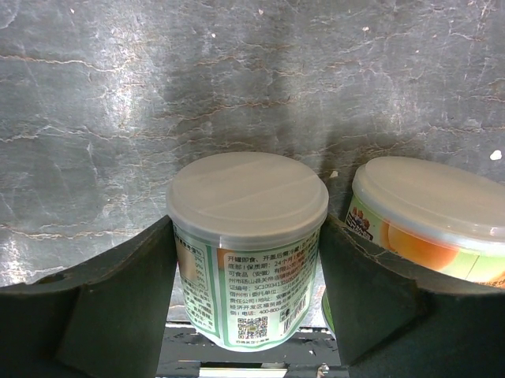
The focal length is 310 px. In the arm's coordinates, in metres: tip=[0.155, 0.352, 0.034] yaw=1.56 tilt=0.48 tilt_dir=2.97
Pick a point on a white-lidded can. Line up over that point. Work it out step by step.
White-lidded can: at (248, 212)
Spot straight below the gripper: (248, 224)
Gap right in the picture ≈ -0.003 m
Gap up in the picture ≈ 0.022 m
Picture right, in the arm's axes = (cos(yaw), sin(yaw)) = (cos(1.56), sin(1.56)) = (0.011, 1.000)
Picture up, in the arm's axes = (-sin(yaw), cos(yaw)) = (-1.000, 0.011)
Move = gap right * picture right + gap up * picture up = -0.003 * (0.011, 1.000) + 0.022 * (-1.000, 0.011) = (-0.022, -0.003) m
Target = tip + move = (0.155, 0.352) + (-0.022, -0.003) = (0.133, 0.349) m
Length of the move = sqrt((-0.022)^2 + (-0.003)^2) = 0.022 m
Lined up before moving (within 0.02 m)? 0.022 >= 0.02, so no
